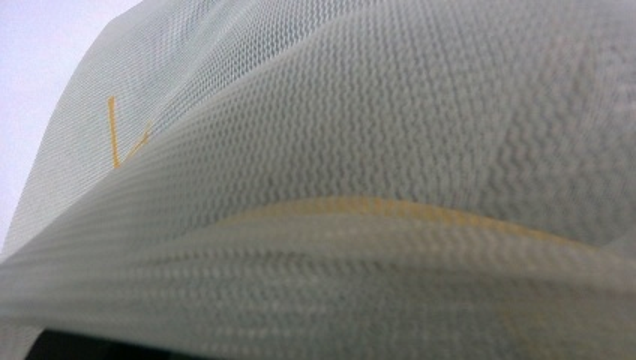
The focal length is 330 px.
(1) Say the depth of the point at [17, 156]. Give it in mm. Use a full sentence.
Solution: The estimated depth of the point at [17, 156] from the camera is 167 millimeters.
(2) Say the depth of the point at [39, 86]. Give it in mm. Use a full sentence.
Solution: The estimated depth of the point at [39, 86] from the camera is 197 millimeters.
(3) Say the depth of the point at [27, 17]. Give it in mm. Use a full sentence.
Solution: The estimated depth of the point at [27, 17] from the camera is 230 millimeters.
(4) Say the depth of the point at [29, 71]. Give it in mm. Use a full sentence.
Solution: The estimated depth of the point at [29, 71] from the camera is 203 millimeters.
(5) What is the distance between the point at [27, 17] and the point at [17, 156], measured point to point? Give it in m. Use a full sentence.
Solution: A straight line from the point at [27, 17] to the point at [17, 156] would be 0.131 meters long.
